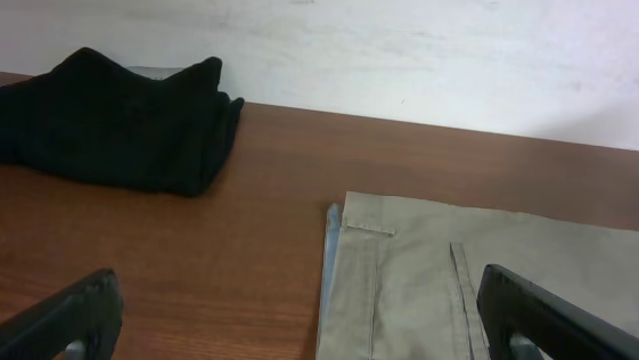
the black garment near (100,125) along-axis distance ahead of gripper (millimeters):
353
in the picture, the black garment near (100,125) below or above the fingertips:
above
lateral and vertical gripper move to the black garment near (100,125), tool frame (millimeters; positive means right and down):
(-250, 94)
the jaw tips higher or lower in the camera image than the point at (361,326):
higher
